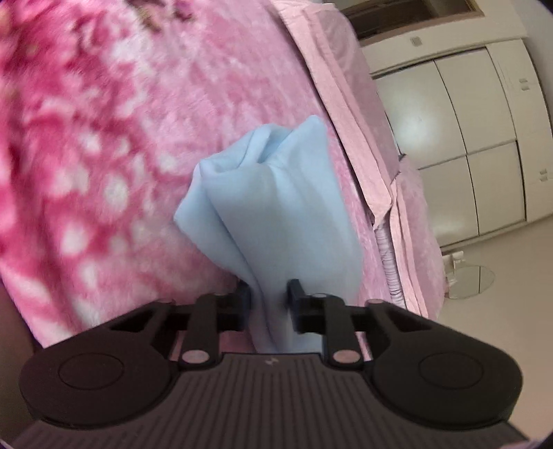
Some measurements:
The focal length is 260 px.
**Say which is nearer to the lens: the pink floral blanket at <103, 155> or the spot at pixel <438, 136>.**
pink floral blanket at <103, 155>

